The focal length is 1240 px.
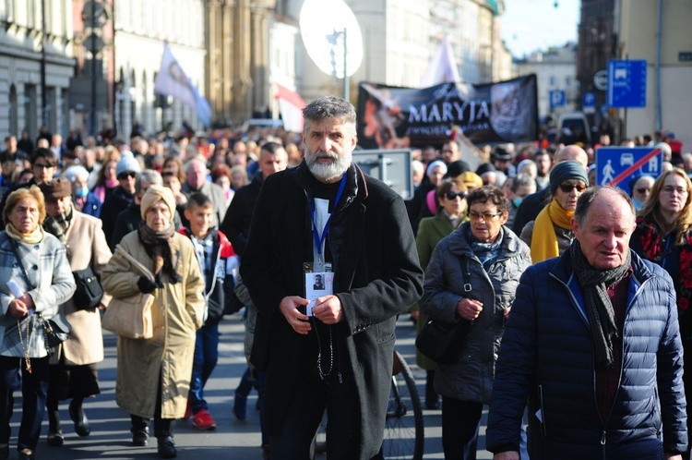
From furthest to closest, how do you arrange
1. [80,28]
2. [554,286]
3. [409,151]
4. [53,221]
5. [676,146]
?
[80,28] → [676,146] → [409,151] → [53,221] → [554,286]

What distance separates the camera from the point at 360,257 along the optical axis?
5.21 meters

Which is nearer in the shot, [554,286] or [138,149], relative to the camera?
[554,286]

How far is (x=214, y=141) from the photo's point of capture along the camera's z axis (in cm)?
4291

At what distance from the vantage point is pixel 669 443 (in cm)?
480

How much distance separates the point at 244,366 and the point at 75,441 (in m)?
3.19

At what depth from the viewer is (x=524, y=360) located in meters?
4.80

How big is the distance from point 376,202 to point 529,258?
2.02 m

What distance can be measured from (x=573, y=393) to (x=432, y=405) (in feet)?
17.6

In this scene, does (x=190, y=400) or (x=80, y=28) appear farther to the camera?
(x=80, y=28)

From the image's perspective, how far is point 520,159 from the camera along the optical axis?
72.6 feet

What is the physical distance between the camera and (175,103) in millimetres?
72562

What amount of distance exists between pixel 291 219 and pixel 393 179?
619 cm

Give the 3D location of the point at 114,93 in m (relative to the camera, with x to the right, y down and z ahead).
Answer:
(-7.07, -4.16, 37.84)

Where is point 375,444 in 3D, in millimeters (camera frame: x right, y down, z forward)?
(124, 913, 5270)

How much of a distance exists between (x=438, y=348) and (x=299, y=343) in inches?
74.0

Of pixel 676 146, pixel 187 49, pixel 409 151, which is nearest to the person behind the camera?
pixel 409 151

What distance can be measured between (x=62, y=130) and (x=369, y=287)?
141 ft

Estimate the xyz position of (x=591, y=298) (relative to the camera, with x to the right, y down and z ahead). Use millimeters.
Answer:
(931, 260, 4684)

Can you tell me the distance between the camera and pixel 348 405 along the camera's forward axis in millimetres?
5203

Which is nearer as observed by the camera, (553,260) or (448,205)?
(553,260)

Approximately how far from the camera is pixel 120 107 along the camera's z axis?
58.1m

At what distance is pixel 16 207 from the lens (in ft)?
26.3
